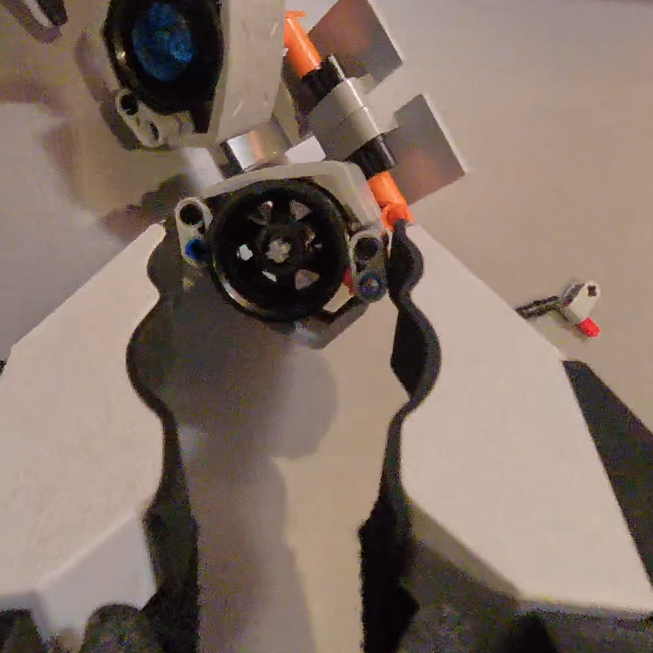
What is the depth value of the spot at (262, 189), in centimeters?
Approximately 13 cm.
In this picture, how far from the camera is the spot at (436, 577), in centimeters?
Approximately 7 cm.
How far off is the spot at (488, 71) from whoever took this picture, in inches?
Approximately 9 in.
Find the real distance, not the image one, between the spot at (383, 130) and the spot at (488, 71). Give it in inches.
Approximately 4 in.
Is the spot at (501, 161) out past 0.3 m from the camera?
Nope.
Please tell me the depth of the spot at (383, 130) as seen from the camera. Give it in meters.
Approximately 0.16 m.
